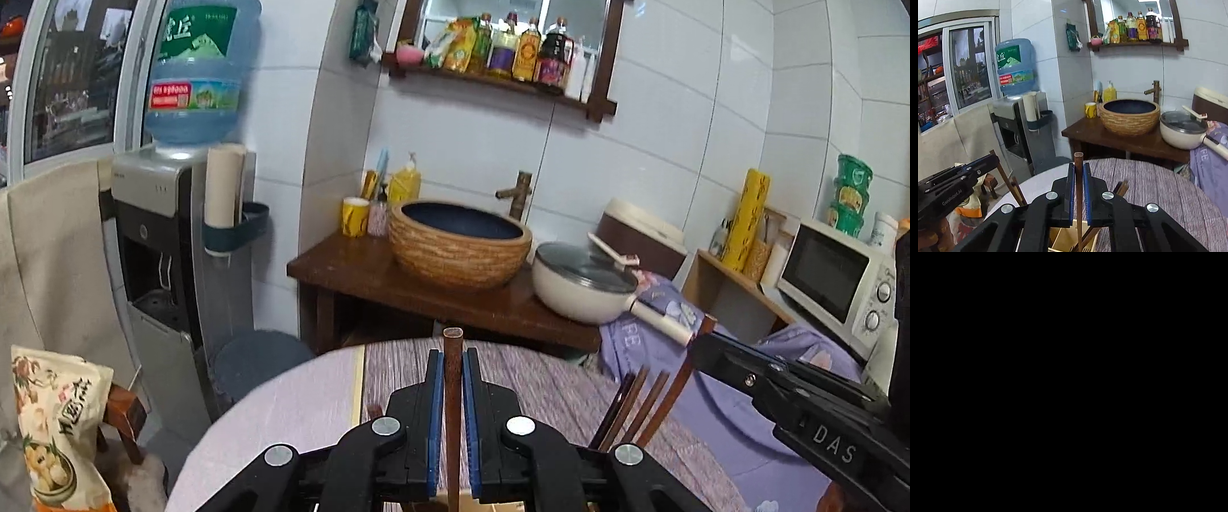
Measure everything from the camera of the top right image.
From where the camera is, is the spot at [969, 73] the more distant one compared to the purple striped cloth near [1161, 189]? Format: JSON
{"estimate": true}
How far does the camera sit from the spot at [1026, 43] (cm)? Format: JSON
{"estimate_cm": 83}
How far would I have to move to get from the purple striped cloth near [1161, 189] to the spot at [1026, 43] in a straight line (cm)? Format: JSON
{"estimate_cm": 108}
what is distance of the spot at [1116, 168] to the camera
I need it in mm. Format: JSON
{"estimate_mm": 557}
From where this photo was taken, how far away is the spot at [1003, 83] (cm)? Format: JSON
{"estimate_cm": 87}
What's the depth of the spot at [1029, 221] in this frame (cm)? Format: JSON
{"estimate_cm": 6}
